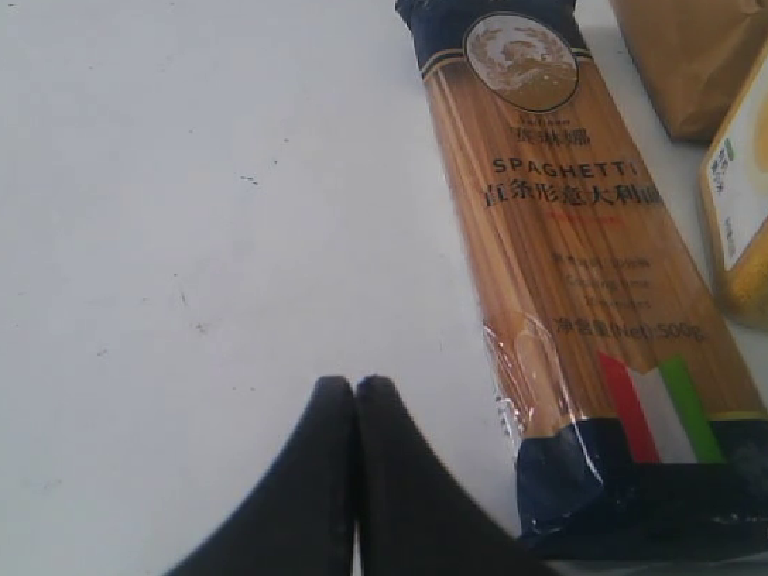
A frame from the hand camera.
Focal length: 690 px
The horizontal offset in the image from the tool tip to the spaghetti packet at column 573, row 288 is 2.6 inches to the right.
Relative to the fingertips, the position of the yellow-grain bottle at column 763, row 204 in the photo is higher.
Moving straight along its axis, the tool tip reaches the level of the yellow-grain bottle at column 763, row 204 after 4.6 inches.
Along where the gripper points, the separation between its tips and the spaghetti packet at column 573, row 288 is 3.4 inches.
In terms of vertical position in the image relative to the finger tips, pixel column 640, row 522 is further down.
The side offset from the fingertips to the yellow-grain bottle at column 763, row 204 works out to 5.3 inches to the right.
